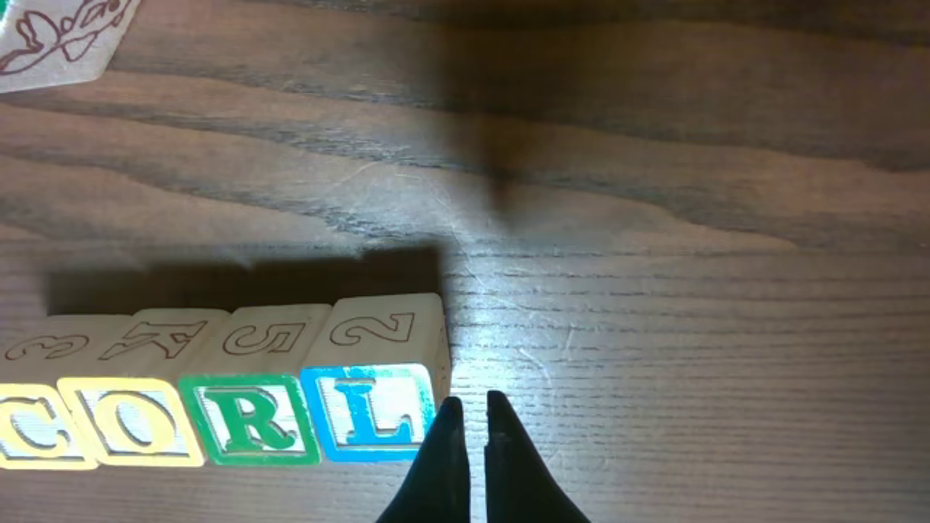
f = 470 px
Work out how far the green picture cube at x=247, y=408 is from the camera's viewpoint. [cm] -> ~11.1 centimetres
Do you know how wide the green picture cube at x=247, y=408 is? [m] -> ~0.029 metres
